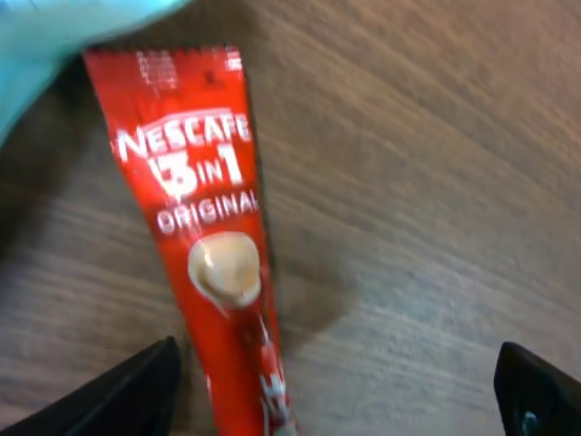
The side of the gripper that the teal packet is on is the left.
